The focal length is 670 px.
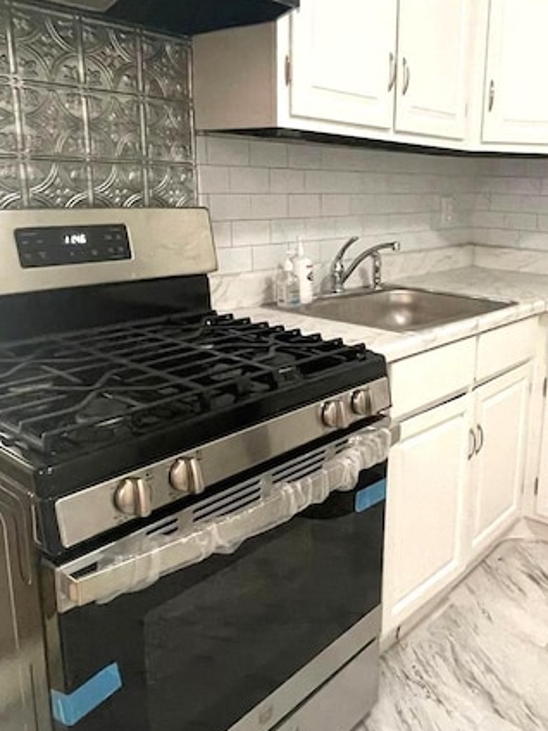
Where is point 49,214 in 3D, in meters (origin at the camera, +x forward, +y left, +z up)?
(1.53, 0.48, 0.33)

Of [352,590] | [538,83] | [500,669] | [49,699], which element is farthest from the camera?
[538,83]

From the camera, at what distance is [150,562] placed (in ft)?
3.32

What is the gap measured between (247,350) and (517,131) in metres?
1.43

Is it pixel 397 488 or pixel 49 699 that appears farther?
pixel 397 488

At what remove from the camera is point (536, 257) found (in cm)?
272

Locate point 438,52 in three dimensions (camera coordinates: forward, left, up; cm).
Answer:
(200, -52, 98)

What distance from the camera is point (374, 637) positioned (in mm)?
1612

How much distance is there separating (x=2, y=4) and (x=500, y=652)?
2.05 metres

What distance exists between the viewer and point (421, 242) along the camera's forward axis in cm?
269

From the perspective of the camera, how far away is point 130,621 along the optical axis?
1.04 meters

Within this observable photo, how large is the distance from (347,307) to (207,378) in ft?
3.45

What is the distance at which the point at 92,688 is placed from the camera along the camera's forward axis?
1.01 meters

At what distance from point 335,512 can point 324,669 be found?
362 mm

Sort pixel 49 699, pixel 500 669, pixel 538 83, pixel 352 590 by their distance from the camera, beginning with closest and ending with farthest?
1. pixel 49 699
2. pixel 352 590
3. pixel 500 669
4. pixel 538 83

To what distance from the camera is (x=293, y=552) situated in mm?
1319

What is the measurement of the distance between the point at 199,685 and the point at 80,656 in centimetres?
29

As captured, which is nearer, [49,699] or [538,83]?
[49,699]

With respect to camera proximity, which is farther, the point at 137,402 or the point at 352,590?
the point at 352,590

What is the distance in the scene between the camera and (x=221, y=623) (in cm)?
121

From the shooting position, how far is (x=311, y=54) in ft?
5.31

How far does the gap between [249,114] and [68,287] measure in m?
0.60

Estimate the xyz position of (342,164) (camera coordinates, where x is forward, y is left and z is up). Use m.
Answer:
(2.25, -0.24, 0.69)
